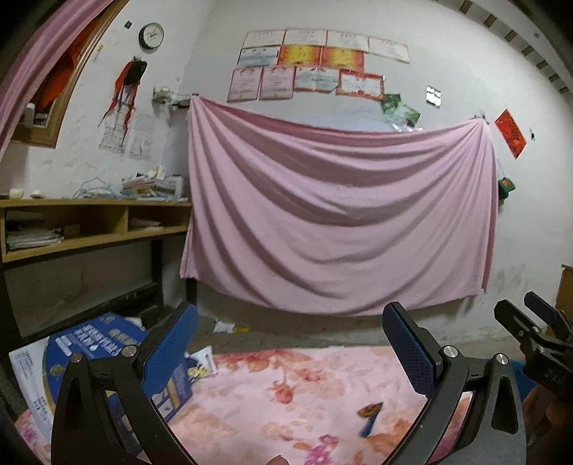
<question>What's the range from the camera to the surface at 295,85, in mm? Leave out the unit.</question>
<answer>1037</answer>
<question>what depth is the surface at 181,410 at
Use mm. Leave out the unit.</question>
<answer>165</answer>
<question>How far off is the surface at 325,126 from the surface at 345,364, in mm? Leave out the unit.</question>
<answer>1099</answer>
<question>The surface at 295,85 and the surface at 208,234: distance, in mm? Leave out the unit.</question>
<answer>976</answer>
